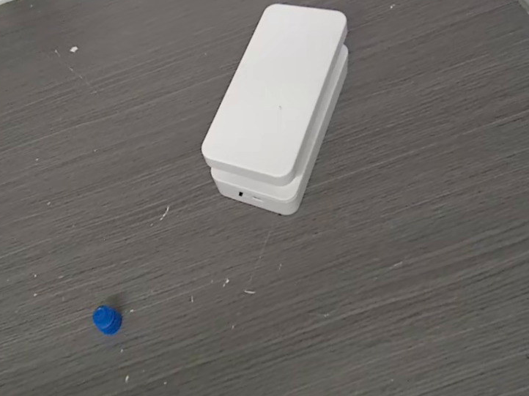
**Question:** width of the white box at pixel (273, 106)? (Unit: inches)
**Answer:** 3.0 in

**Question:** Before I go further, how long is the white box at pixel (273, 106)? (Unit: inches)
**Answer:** 5.9 in

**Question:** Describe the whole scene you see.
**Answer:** A white, rounded, two-layered box-like object rests on a dark grey wood-grain surface. A small blue piece sits by itself toward the lower left. The surface has scattered pale marks and specks, and the rest of it is mostly empty.

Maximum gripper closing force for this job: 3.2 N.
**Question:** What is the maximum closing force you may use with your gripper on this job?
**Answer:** The maximum gripper closing force for this job is 3.2 N.

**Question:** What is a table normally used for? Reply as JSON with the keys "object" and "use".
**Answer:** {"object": "table", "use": "holding things at a convenient height for eating or working"}

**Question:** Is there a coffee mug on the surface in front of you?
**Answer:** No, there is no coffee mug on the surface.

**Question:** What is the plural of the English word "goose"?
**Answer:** The plural of "goose" is "geese".

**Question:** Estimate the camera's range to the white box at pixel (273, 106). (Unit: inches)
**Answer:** 13.5 in

